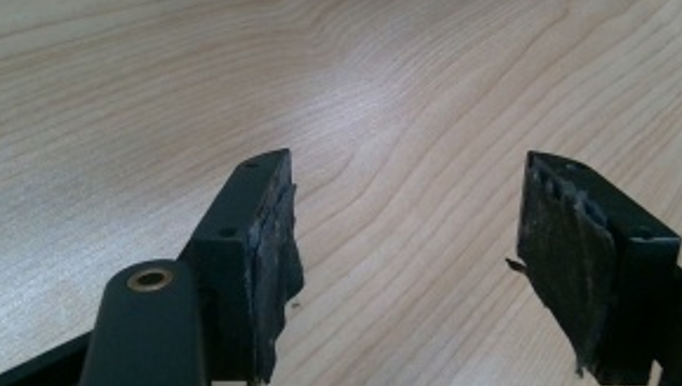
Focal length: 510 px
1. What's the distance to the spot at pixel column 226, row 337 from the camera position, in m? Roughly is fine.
Maybe 0.08 metres.
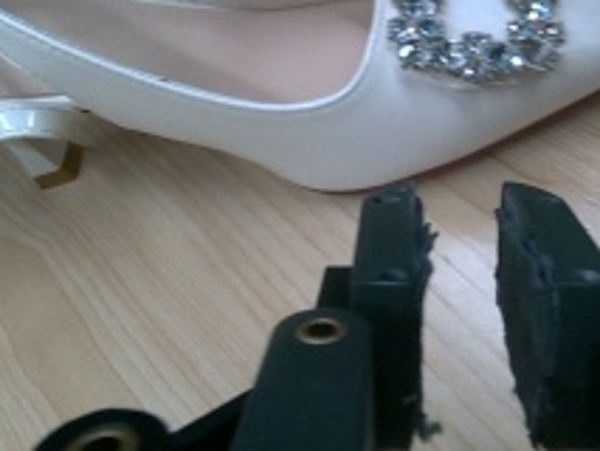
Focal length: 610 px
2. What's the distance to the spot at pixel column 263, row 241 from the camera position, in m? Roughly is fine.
Maybe 0.19 metres.
